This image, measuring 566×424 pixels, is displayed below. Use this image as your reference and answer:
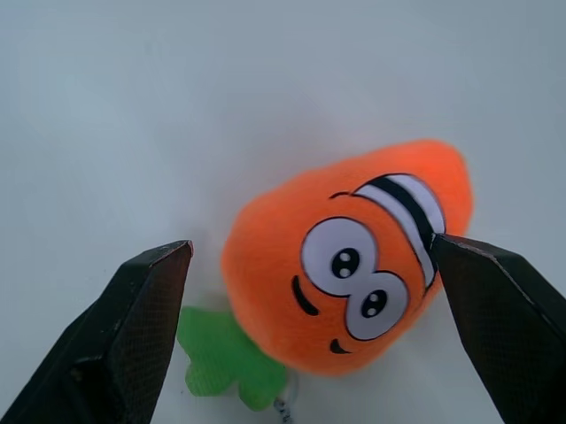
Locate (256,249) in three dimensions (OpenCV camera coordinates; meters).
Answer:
(-0.008, 0.011, 0.100)

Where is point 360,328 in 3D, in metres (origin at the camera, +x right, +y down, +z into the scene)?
(0.022, 0.034, 0.102)

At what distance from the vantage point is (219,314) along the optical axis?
0.386 feet

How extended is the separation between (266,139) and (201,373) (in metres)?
0.087

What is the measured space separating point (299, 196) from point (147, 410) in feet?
0.215

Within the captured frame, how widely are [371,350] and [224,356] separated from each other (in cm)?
4.8

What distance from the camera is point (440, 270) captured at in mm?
92

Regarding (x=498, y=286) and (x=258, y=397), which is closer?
(x=498, y=286)

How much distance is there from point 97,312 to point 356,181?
75 millimetres

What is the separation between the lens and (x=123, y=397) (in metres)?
0.060

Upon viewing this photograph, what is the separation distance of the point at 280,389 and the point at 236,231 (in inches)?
2.27

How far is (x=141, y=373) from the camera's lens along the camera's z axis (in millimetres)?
66

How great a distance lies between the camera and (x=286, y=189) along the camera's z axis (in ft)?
0.359

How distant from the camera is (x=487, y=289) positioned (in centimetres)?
7.6

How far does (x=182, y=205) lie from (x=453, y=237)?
0.090m

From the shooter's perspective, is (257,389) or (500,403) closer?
(500,403)

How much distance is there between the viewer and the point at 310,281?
9.8 cm

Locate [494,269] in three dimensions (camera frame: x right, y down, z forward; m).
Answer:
(0.044, 0.012, 0.073)

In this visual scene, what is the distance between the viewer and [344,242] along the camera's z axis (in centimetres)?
9.8

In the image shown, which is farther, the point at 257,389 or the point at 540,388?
the point at 257,389

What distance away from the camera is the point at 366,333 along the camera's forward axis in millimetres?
102
